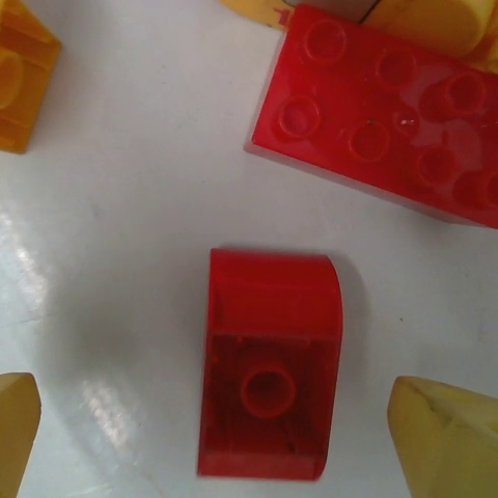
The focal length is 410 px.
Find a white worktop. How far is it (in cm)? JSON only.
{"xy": [140, 156], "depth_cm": 11.1}
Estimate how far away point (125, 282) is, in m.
0.116
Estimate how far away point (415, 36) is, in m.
0.086
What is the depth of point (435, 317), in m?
0.119
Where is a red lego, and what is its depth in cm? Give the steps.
Position in the image: (274, 343)
Opposite edges: (265, 478), (278, 251)
Size in pixels = sqrt((278 - 265)^2 + (478 - 251)^2) = 227 px
Physical size ≈ 5.8 cm
Depth = focal length * physical size / size in pixels = 410 * 5.8 / 227 = 10.5 cm
